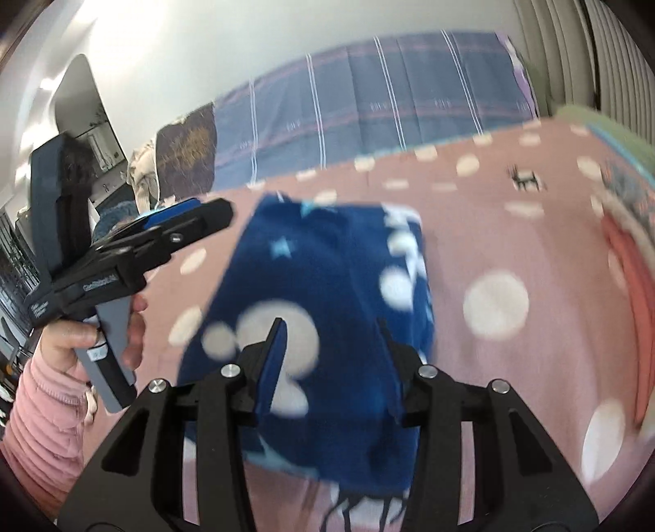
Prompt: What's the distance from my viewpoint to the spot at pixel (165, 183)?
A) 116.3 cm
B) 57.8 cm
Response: A) 116.3 cm

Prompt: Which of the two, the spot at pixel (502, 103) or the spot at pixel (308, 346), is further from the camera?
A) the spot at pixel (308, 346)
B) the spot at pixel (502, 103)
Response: B) the spot at pixel (502, 103)

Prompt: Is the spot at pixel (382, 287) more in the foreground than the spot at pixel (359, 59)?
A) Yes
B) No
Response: A) Yes

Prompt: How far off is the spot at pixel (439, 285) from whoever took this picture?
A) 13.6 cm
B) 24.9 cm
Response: B) 24.9 cm

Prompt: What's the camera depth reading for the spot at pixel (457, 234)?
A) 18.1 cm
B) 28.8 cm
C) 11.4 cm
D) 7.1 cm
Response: B) 28.8 cm

